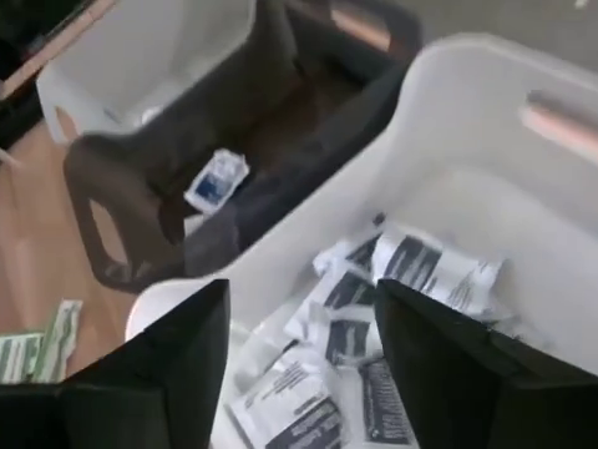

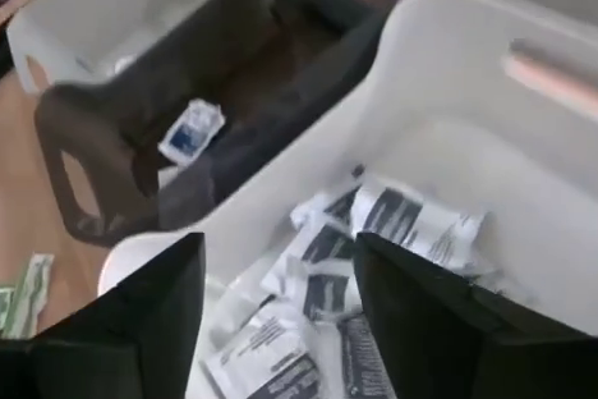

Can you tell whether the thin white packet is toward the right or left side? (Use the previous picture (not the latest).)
right
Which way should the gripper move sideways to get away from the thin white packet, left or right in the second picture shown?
left
